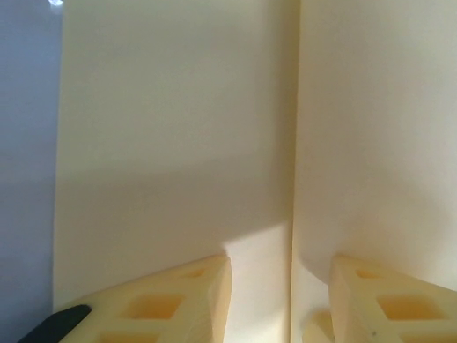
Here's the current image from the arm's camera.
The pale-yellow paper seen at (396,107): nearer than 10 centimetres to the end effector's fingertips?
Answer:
yes
